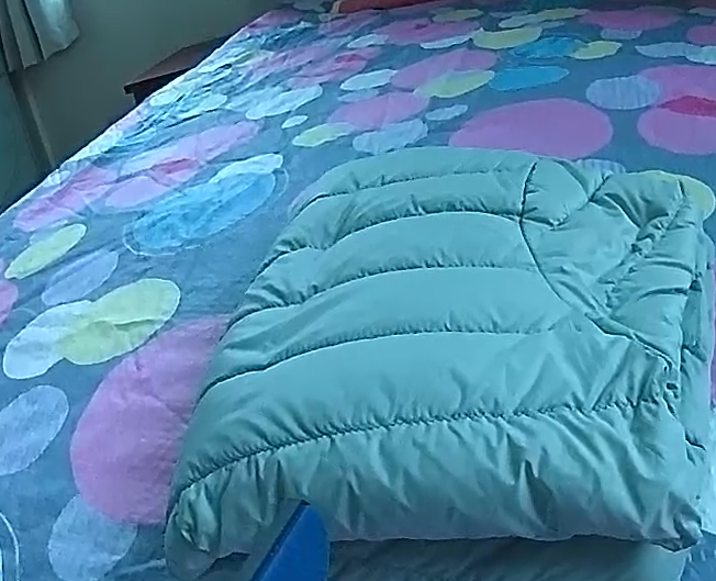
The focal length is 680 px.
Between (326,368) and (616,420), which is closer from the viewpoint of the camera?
(616,420)

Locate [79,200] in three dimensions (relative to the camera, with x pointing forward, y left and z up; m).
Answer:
(0.776, 0.348, 0.110)

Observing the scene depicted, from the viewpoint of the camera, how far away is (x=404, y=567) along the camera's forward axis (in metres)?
0.24

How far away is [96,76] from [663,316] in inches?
98.77

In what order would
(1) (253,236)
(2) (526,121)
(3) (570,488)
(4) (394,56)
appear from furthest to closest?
(4) (394,56), (2) (526,121), (1) (253,236), (3) (570,488)

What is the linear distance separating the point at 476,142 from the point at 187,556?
1.583 feet

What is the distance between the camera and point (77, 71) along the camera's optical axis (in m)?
2.35

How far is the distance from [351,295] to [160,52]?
2213 mm

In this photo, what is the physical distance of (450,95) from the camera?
768 millimetres

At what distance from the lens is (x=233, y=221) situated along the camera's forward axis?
0.60 m

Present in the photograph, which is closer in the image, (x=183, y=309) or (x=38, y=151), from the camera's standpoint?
(x=183, y=309)

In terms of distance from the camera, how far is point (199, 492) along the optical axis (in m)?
0.25

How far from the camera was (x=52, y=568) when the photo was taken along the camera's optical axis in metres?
0.32

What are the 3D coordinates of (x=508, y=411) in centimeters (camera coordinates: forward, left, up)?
(21.8, -5.0, -4.0)

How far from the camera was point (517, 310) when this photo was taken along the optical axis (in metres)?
0.27

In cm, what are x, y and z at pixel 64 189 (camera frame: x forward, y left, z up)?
(84.1, 40.2, 13.4)

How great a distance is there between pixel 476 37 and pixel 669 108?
0.45m

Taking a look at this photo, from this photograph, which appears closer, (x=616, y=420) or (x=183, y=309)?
(x=616, y=420)

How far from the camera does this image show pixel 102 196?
30.07 inches

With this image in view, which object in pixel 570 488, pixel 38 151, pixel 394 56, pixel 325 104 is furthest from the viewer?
pixel 38 151

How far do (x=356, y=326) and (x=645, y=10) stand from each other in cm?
96.1

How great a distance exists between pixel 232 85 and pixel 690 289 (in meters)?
0.94

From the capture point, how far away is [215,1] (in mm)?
2083
